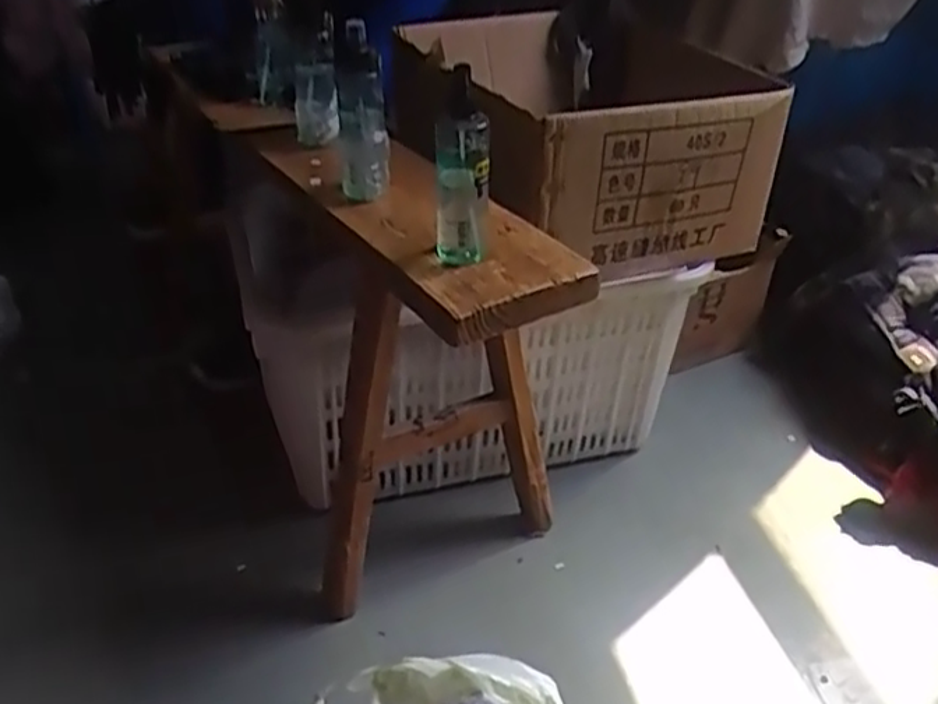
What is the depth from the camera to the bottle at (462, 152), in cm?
83.0
